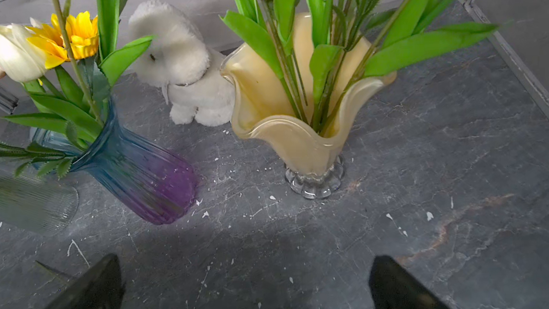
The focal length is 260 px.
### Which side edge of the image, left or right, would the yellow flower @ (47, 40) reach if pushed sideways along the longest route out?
right

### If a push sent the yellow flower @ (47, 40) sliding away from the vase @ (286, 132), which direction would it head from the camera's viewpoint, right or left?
left

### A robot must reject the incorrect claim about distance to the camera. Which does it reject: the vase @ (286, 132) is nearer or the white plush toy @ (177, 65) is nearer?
the white plush toy is nearer

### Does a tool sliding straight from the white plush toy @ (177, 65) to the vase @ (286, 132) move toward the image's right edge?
yes

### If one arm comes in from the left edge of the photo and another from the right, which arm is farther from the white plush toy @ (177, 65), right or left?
right

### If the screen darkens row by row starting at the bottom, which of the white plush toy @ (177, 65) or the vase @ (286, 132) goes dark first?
the vase

